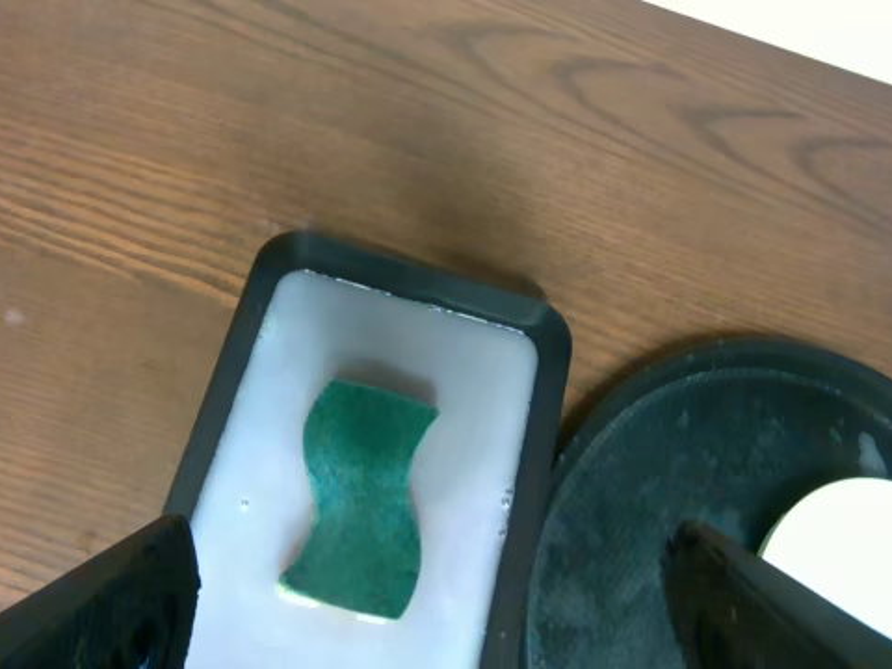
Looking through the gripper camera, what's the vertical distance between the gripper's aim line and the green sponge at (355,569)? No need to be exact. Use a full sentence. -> Relative to where the jaws point in the wrist view, the green sponge is 169 millimetres down.
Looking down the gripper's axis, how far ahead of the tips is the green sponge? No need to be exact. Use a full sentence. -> The fingertips would come level with the green sponge after a forward move of 151 millimetres.
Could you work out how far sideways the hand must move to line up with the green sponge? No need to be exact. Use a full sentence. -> With respect to the gripper tips, the lateral displacement of the green sponge is 38 millimetres left.
